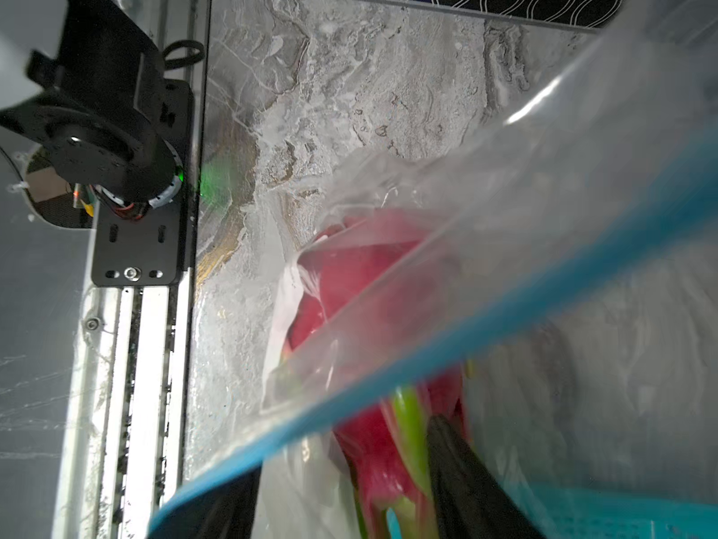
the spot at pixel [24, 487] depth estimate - 22.3 cm
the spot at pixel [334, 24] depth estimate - 35.8 cm
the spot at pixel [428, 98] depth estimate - 36.7 cm
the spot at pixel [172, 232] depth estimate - 26.5 cm
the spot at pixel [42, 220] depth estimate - 25.2 cm
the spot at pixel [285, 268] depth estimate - 29.5 cm
